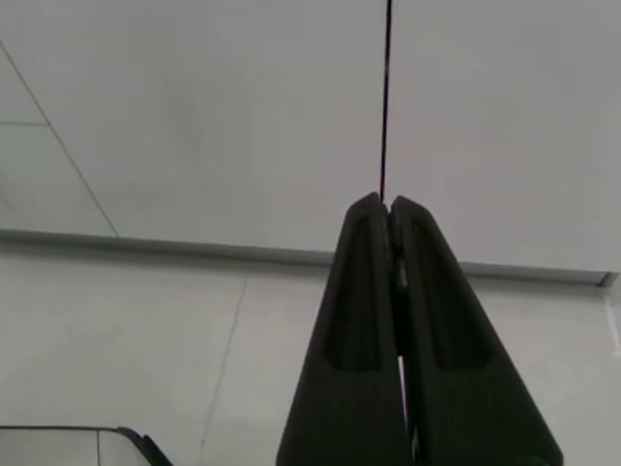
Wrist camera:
- distance camera to the cupboard door @ column 562, row 83: 0.435 m
- the spot at pixel column 8, row 27 range from camera: 0.508 m
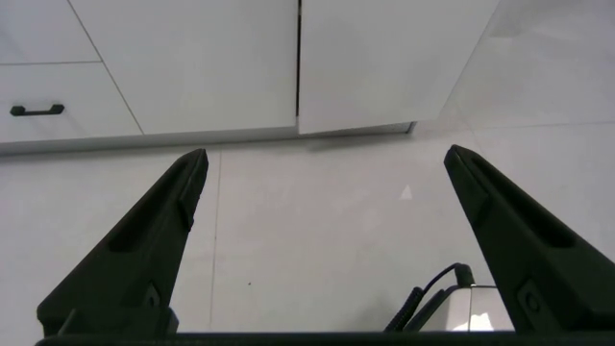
- distance camera to the spot at pixel column 555, row 117: 1.023 m
- the floor @ column 307, row 221 range from camera: 0.750 m
